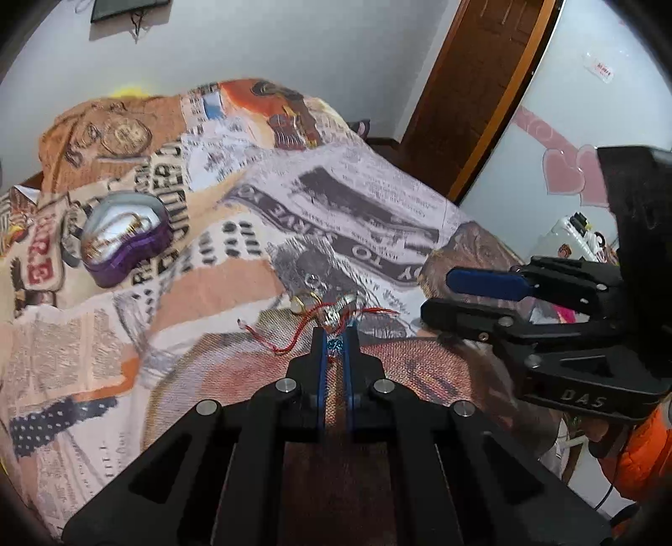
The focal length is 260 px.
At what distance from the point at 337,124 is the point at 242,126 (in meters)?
0.24

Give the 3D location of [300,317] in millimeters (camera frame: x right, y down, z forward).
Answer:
(-22, 27, 149)

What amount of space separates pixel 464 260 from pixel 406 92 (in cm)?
209.5

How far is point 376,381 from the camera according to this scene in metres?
0.08

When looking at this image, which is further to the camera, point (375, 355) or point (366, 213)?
point (366, 213)

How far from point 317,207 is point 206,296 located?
13.9 centimetres

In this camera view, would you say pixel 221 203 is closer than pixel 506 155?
Yes

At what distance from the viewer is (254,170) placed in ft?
0.85

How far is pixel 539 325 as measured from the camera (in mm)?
86

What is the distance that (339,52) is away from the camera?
116.9 centimetres

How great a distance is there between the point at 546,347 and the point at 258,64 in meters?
1.55

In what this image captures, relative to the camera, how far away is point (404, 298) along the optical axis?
6.65 inches

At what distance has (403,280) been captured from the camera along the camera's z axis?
0.18 m

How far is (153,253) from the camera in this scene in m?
0.20

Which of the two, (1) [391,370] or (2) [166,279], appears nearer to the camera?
(1) [391,370]

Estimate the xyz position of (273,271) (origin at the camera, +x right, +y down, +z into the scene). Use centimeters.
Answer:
(-4.4, 0.0, 17.2)

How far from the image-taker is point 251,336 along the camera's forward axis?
0.443ft
